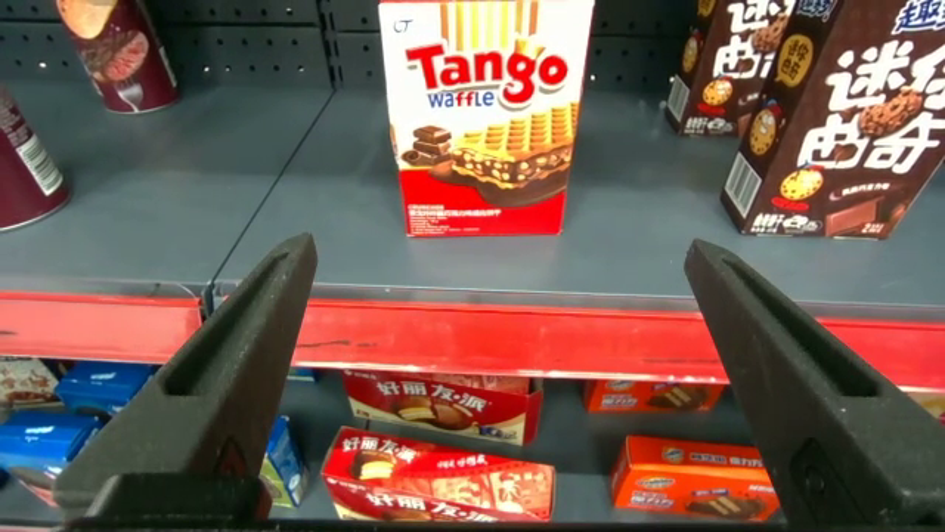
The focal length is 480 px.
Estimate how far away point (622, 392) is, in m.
0.599
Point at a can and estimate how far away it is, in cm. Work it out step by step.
Pixel: (123, 53)
Opposite edges: (85, 65), (156, 32)
Span in pixels = sqrt((156 - 85)^2 + (65 - 32)^2) = 78 px
True span ≈ 6.2 cm
Depth = focal length * true span / span in pixels = 480 * 6.2 / 78 = 38.2 cm
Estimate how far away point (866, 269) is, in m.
0.261
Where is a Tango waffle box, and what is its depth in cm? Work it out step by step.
Pixel: (483, 56)
Opposite edges: (390, 118), (576, 118)
Span in pixels = 576 - 390 = 186 px
True span ≈ 9.3 cm
Depth = focal length * true span / span in pixels = 480 * 9.3 / 186 = 24.0 cm
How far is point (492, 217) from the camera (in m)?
0.278
